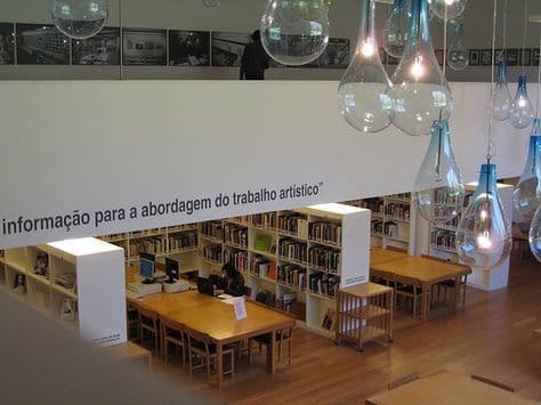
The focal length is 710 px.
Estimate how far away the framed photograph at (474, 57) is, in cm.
1392.2
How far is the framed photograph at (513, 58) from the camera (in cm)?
1349.2
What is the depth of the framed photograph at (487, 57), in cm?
1371.9
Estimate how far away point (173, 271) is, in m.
10.602
